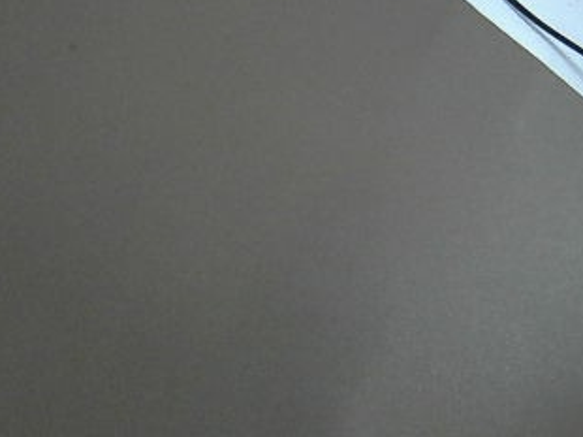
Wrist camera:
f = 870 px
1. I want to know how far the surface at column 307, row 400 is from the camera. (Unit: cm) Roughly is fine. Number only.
23
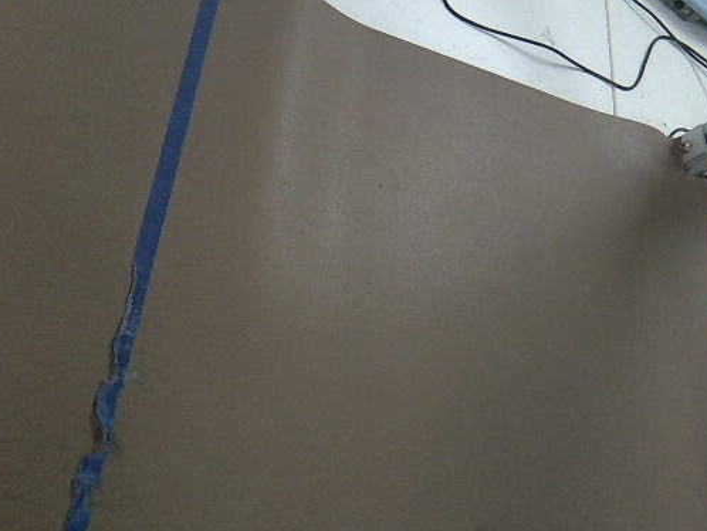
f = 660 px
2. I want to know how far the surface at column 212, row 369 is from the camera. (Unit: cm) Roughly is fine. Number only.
32
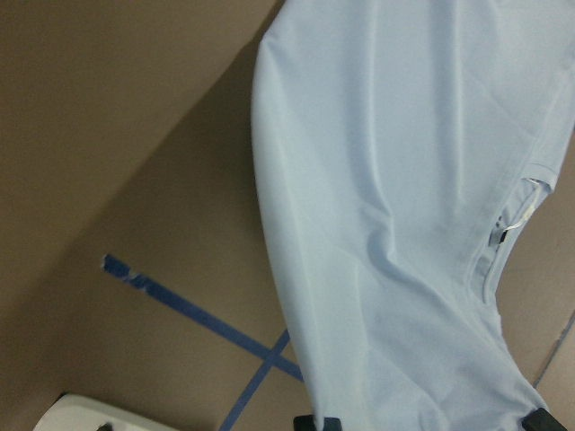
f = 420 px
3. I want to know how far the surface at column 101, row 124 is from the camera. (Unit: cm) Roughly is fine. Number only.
26
